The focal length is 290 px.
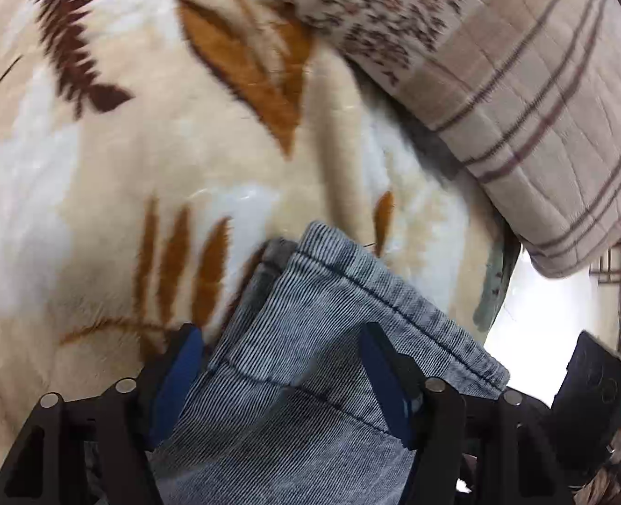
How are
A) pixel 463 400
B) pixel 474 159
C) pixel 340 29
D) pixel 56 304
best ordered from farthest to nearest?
pixel 474 159, pixel 340 29, pixel 56 304, pixel 463 400

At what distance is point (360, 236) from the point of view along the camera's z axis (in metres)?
0.131

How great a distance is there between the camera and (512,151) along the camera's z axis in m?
0.123

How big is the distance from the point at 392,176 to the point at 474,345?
0.321 feet

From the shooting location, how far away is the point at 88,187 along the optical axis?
0.097m

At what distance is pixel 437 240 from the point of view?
0.149 meters

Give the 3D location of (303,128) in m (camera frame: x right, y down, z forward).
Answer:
(-0.002, -0.060, 0.130)

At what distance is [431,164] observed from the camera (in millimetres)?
149

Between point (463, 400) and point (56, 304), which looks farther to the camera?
point (56, 304)

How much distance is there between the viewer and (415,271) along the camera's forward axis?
0.470 ft

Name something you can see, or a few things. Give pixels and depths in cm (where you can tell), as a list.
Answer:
- grey-blue ribbed pants [295,395]: 11.2 cm
- plush cream blanket [117,171]: 10.1 cm
- quilted beige pillow [529,87]

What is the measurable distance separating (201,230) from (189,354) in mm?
49

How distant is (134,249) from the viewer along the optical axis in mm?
103

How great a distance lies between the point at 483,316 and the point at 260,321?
0.160 m

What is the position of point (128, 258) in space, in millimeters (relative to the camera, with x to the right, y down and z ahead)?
(-75, 2, 103)

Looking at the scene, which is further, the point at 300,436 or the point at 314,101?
the point at 314,101

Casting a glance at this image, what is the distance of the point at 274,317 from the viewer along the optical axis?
0.108 metres

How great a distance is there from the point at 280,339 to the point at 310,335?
0.49 inches
